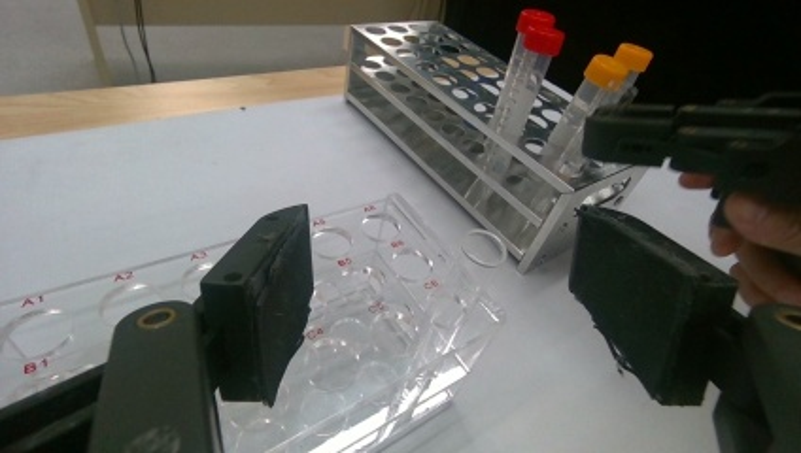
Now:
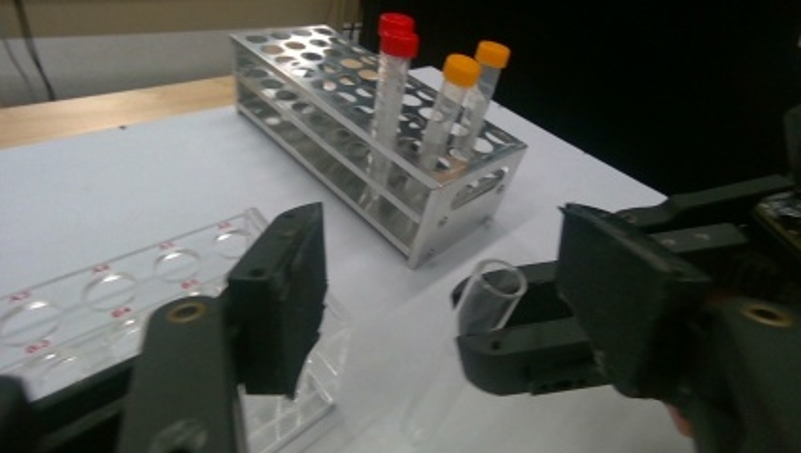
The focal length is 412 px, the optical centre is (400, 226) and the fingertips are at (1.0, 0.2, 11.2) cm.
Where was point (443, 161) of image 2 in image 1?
[573, 164]
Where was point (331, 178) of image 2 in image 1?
[440, 173]
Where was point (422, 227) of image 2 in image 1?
[542, 230]
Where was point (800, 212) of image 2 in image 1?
out of view
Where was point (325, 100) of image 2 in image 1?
[448, 94]
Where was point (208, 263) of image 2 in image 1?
[359, 243]
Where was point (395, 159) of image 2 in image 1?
[523, 159]
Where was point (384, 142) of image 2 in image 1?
[510, 141]
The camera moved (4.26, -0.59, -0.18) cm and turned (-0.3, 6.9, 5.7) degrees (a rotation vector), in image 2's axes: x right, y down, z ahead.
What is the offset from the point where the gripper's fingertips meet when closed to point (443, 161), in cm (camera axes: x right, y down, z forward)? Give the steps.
Same point in image 1: (573, 164)
Lens distortion: small
Corrected for the turn = (573, 164) rotated by (0.3, -6.9, -5.7) degrees = (511, 151)
Parallax in x = 511 - 443 = 68 px
Pixels from centre = 511 - 400 = 111 px
Depth = (focal length * move right - pixels from centre * move ahead) / parallax = (412 * 4.26 - 111 * (-0.18)) / 68 = (1755.12 - (-19.98)) / 68 = 1775.1 / 68 = 26.1 cm
Right of the camera = (x - centre x) * depth / focal length = (443 - 400) * 26.1 / 412 = 2.7 cm
Down from the camera = (y - centre y) * depth / focal length = (161 - 226) * 26.1 / 412 = -4.1 cm
Offset = (right, down, depth) - fingertips = (2.7, -4.1, 26.1) - (1.0, 0.2, 11.2) = (1.7, -4.3, 14.9) cm
Between the fingers? no
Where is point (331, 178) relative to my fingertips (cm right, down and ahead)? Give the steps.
Same point in image 1: (440, 173)
Lens distortion: small
Corrected for the turn = (440, 173) rotated by (0.3, -6.9, -5.7) degrees = (385, 170)
Parallax in x = 385 - 331 = 54 px
Pixels from centre = 385 - 400 = -15 px
Depth = (focal length * move right - pixels from centre * move ahead) / parallax = (412 * 4.26 - (-15) * (-0.18)) / 54 = (1755.12 - 2.7) / 54 = 1752.42 / 54 = 32.5 cm
Right of the camera = (x - centre x) * depth / focal length = (331 - 400) * 32.5 / 412 = -5.4 cm
Down from the camera = (y - centre y) * depth / focal length = (178 - 226) * 32.5 / 412 = -3.8 cm
Offset = (right, down, depth) - fingertips = (-5.4, -3.8, 32.5) - (1.0, 0.2, 11.2) = (-6.4, -4.0, 21.3) cm
Between the fingers? no
